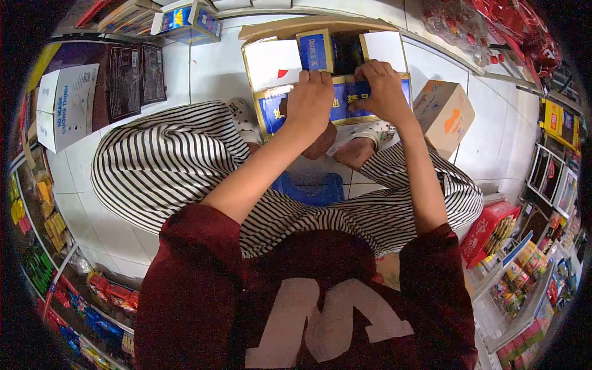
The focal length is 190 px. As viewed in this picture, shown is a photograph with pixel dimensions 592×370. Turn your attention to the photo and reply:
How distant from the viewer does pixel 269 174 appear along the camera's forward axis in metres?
0.228

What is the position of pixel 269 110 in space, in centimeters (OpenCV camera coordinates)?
(-5.9, -13.4, 31.5)

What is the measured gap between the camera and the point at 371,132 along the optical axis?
0.472 meters

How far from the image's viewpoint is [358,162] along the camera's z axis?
0.457 meters

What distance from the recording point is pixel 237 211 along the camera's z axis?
8.56 inches

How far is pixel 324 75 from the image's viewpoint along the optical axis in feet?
0.865

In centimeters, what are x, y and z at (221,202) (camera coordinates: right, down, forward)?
(-9.4, 2.0, 20.6)

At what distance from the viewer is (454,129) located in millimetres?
410

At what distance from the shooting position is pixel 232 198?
210 mm

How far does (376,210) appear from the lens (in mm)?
381

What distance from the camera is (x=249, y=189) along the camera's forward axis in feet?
0.715
